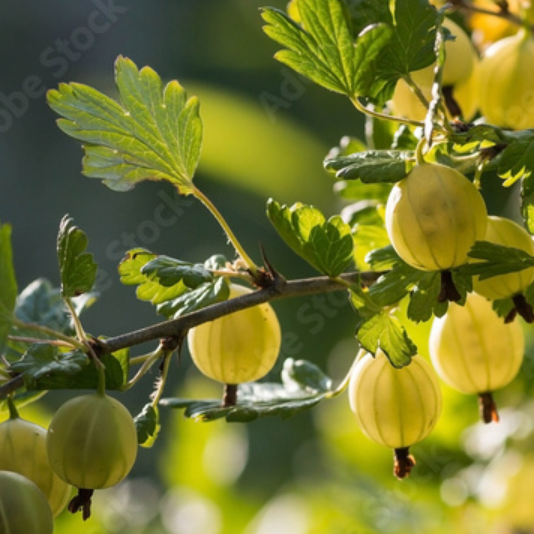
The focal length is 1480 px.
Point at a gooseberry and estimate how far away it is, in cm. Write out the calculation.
Pixel: (435, 221)
Opposite edges: (428, 162), (444, 299)
Span in pixels = √((444 − 428)² + (299 − 162)²) = 138 px
Actual span ≈ 2.3 cm
Distance = focal length × actual span / span in pixels = 1480 × 2.3 / 138 = 24.7 cm
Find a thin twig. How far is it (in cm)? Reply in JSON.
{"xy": [194, 321], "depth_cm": 25.9}
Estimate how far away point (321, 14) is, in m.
0.259
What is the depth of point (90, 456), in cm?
25.7
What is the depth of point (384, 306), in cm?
26.1
